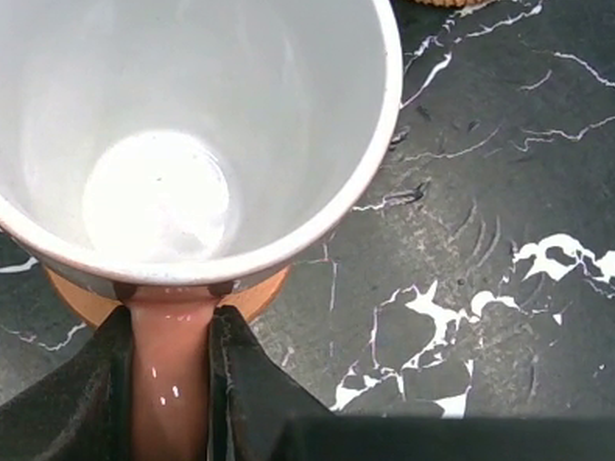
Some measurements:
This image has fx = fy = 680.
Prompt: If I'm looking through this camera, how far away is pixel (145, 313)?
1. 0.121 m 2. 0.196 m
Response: 1

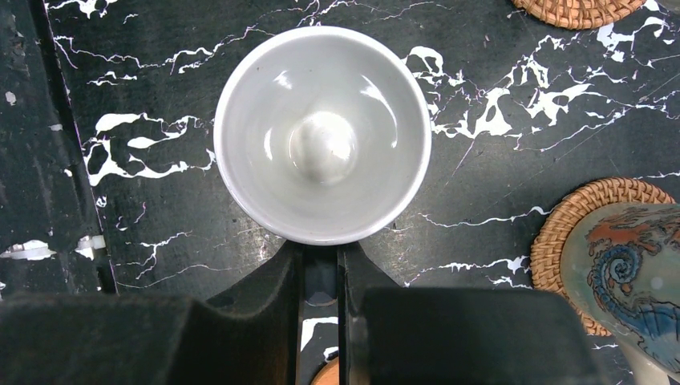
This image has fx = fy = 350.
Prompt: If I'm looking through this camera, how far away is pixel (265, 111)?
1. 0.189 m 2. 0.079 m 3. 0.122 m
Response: 3

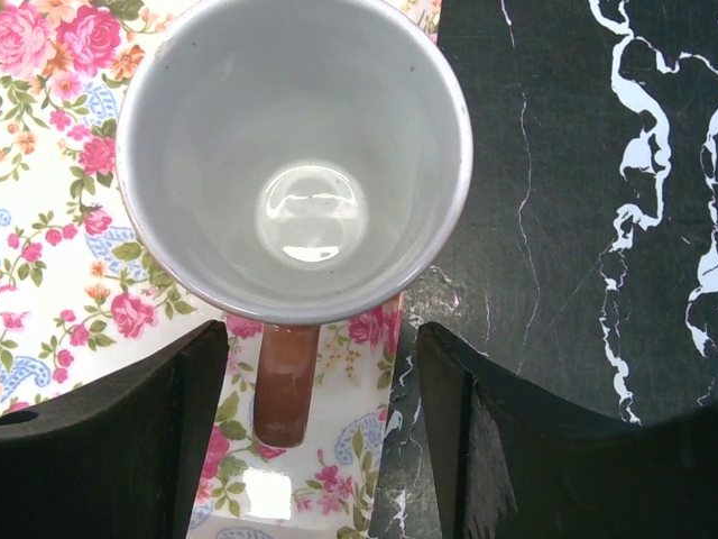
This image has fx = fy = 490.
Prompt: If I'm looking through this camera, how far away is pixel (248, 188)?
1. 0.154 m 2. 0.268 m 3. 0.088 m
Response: 1

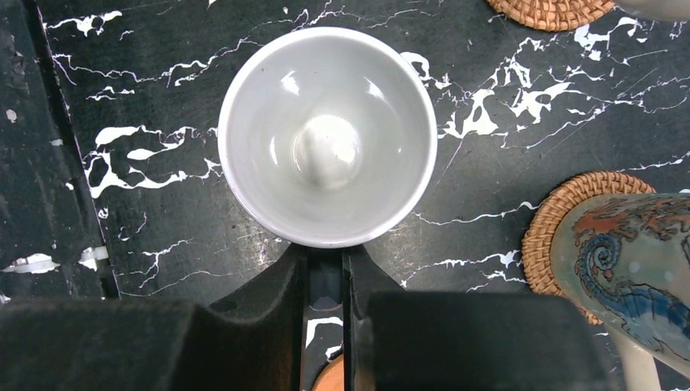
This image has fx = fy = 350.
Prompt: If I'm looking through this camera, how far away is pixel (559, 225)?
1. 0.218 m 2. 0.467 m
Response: 1

